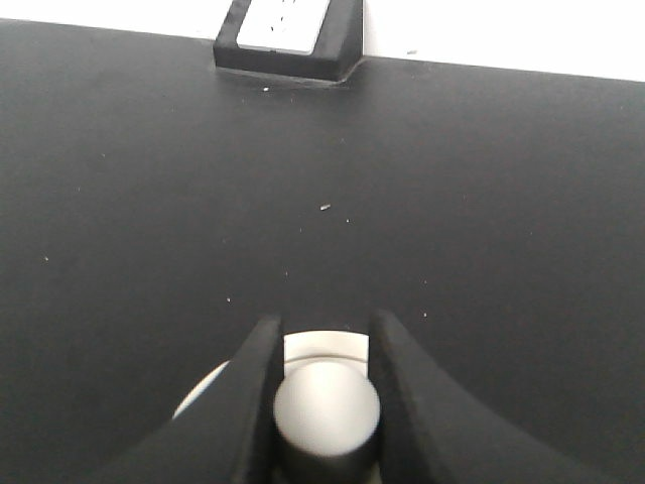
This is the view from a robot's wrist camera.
From the lens, the point at x=520, y=292 is about 27.6 cm away.
The estimated depth of the point at x=89, y=122 from the camera is 45.9 cm.
Given the point at x=481, y=427 and the point at x=414, y=117, the farther one from the lens is the point at x=414, y=117.
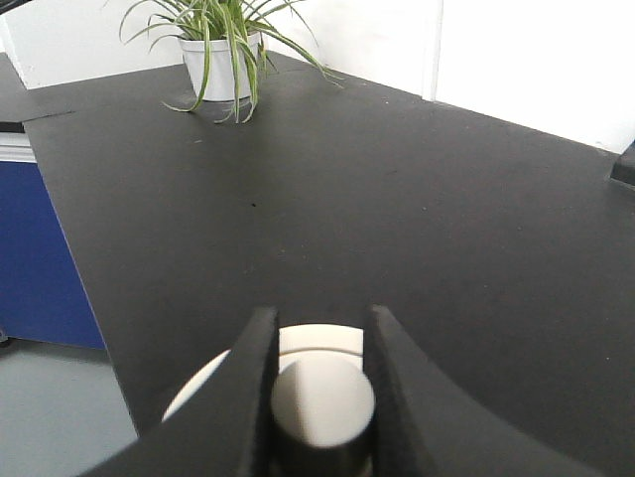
From the lens, the point at x=533, y=105 is about 84.6 cm away.
The estimated depth of the point at x=202, y=322 from the camera is 46.2 cm.
Given the point at x=12, y=229 and the point at x=521, y=228, the farther one from the lens is the point at x=12, y=229.
